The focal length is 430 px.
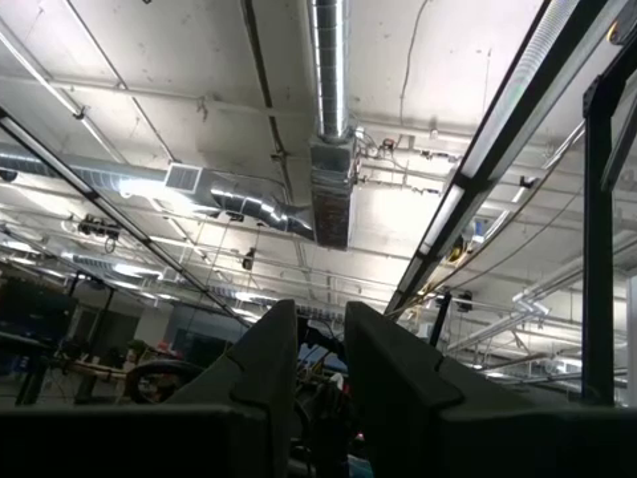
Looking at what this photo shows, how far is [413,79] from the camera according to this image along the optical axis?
2.282 m

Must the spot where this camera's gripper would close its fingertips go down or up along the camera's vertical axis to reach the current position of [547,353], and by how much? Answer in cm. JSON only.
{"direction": "down", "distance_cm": 107.7}

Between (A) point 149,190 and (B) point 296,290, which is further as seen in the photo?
(B) point 296,290

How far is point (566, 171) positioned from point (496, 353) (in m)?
2.733

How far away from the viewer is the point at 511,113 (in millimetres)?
1609

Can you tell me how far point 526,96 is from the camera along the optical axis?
151.6cm

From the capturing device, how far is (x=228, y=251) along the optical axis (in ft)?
16.173

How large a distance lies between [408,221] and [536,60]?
2.127 meters

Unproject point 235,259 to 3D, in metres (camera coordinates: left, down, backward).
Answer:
(1.002, 0.247, -5.095)

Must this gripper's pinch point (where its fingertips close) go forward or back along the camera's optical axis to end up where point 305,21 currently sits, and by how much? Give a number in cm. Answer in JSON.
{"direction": "forward", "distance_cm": 197.7}

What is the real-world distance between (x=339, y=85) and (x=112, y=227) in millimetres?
3640

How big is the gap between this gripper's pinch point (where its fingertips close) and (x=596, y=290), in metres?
0.708

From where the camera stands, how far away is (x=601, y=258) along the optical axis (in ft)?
2.301

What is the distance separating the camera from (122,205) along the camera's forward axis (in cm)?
426.0

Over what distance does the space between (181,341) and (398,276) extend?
2499 mm

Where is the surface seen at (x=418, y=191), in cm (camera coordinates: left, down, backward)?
(-67.1, -31.9, -298.1)

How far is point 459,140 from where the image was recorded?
2.612 meters

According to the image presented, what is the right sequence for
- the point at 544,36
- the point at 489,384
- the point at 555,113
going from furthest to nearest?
the point at 555,113 > the point at 544,36 > the point at 489,384

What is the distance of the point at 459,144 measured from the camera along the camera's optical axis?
2.641m

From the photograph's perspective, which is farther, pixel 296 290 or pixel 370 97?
pixel 296 290

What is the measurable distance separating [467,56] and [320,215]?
1.592 meters

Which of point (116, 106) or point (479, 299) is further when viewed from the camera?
point (479, 299)

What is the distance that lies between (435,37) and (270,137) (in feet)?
4.285

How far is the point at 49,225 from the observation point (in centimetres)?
480.5

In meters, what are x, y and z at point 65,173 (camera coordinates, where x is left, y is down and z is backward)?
(2.098, -0.546, -3.393)

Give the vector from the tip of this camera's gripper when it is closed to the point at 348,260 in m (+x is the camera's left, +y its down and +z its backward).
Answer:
(-0.298, 0.208, -4.405)

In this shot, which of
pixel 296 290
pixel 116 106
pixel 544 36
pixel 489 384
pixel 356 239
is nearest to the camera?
pixel 489 384
